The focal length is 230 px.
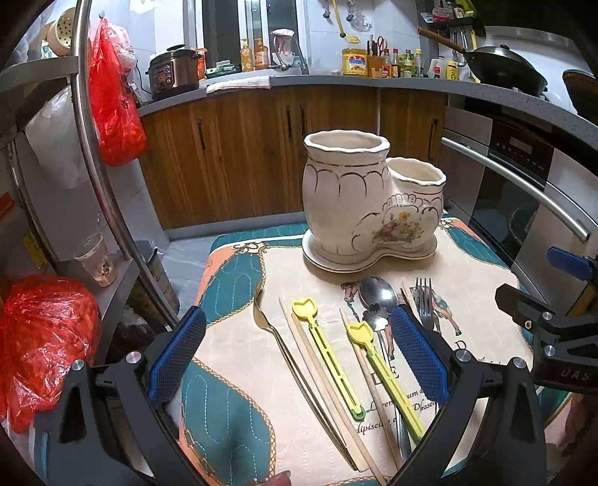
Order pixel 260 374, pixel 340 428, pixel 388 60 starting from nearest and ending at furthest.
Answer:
pixel 340 428
pixel 260 374
pixel 388 60

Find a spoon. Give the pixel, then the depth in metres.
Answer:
(376,292), 0.230 metres

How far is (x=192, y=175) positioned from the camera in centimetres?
101.0

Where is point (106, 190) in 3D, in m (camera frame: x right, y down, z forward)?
(-0.353, -0.102, 0.310)

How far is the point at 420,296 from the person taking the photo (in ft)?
0.77

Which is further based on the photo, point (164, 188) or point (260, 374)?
point (164, 188)

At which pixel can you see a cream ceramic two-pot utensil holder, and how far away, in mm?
(370,209), 206 mm

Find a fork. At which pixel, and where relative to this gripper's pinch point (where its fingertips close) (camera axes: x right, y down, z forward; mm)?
(424,303), offset (145, 30, 95)

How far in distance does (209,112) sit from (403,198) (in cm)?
96.0

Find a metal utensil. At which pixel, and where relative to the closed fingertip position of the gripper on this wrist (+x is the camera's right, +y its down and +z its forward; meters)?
(288, 359), offset (-0.007, 0.068, 0.060)

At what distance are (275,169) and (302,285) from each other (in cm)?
90.5

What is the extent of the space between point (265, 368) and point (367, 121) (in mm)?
1105

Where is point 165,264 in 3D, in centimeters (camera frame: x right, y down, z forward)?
(-70.5, 10.1, 109.5)

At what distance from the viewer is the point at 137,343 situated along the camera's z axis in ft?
1.73

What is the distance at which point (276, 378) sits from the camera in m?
0.18

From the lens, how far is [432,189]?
207 mm

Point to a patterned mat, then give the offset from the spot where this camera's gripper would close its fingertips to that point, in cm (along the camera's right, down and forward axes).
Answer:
(232, 374), offset (-5.7, 8.0, 4.7)

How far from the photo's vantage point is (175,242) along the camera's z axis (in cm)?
124.0

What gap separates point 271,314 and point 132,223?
97.6cm

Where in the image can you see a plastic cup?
(95, 260)

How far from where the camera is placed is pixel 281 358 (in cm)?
19.2

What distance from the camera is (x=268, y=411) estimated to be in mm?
151

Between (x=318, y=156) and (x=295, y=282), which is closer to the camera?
(x=318, y=156)
